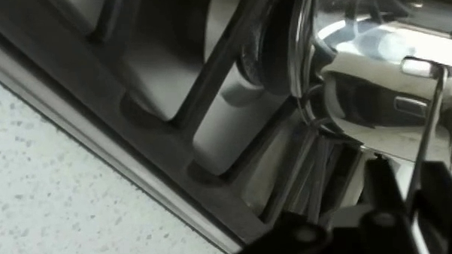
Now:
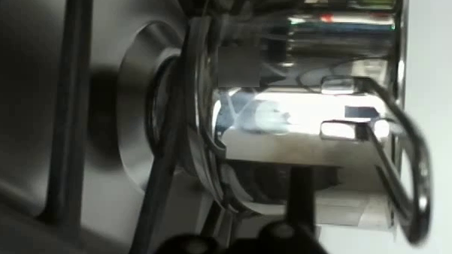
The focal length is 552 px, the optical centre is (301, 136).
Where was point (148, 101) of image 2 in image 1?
[241, 6]
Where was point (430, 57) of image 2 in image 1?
out of view
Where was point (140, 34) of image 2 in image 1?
out of view
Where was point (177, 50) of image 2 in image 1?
out of view
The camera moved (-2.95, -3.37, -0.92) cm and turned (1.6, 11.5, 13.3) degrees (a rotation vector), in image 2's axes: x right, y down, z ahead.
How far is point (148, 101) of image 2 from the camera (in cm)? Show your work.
Same point in image 1: (241, 6)
Lens distortion: small
Corrected for the turn = (241, 6) rotated by (-1.6, -11.5, -13.3) degrees = (98, 47)
Disparity in y = 47 − 101 = -54 px
Pixels from centre = 47 − 136 = -89 px
Depth = (focal length × move down − pixels from centre × move ahead) / disparity = (552 × (-3.37) − (-89) × (-0.92)) / (-54) = (-1860.24 − 81.88) / (-54) = -1942.12 / (-54) = 36.0 cm
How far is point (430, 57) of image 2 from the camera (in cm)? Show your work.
Same point in image 1: out of view, so can't triangulate
Estimated depth ≈ 69.0 cm
